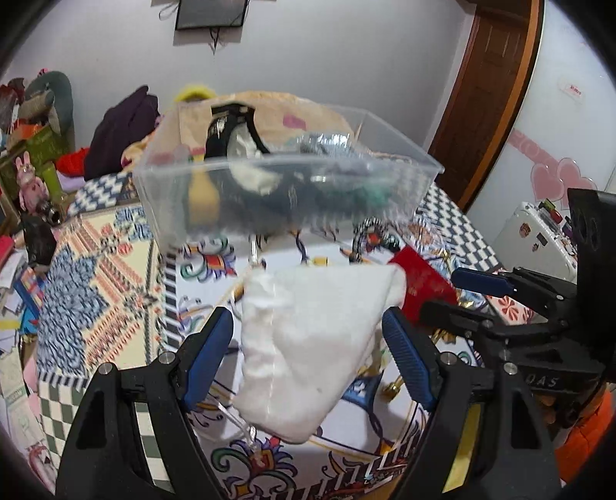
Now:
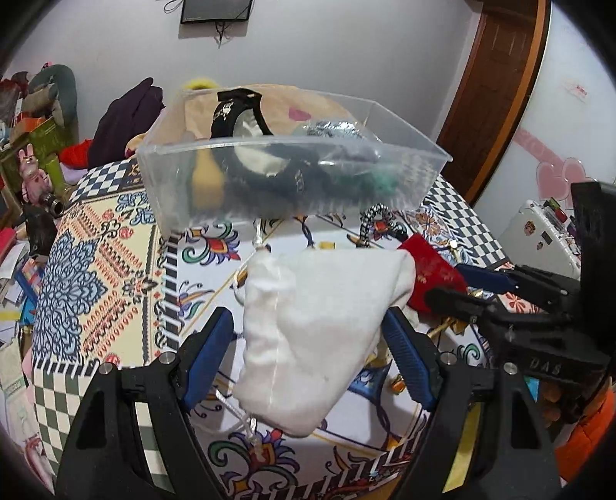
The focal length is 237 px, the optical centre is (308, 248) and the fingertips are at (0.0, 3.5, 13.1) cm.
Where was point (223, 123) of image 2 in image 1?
[217, 140]
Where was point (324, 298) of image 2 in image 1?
[318, 313]
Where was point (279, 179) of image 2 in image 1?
[273, 197]
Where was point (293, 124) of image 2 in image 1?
[288, 132]
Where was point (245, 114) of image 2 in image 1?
[238, 129]
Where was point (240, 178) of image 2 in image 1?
[235, 195]
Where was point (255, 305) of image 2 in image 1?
[252, 321]
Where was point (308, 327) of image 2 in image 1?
[302, 341]
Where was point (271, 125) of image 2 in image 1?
[266, 134]
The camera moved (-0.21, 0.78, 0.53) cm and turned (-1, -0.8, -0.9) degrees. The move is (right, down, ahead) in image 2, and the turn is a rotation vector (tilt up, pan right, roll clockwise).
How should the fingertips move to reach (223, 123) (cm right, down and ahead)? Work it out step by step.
Same point in image 1: (217, 140)
Lens distortion: too large to triangulate
Depth ≈ 16.2 cm
Right of the camera ≈ -6.8 cm
Down from the camera ≈ -10.0 cm
From the fingertips = (right, down, depth) - fingertips = (-6.8, -10.0, 16.2) - (0.0, 3.5, 13.1) = (-6.8, -13.5, 3.1) cm
Is that point where the fingertips would close? no
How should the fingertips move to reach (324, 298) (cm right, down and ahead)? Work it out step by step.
Same point in image 1: (318, 313)
Lens distortion: too large to triangulate
Depth ≈ 11.5 cm
Right of the camera = (x - centre x) * depth / focal length = (324 - 308) * 11.5 / 237 = 0.8 cm
Down from the camera = (y - centre y) * depth / focal length = (298 - 248) * 11.5 / 237 = 2.4 cm
From the fingertips = (right, down, depth) - fingertips = (0.8, 2.4, 11.5) - (0.0, 3.5, 13.1) = (0.8, -1.1, -1.6) cm
Is that point where the fingertips would close? maybe
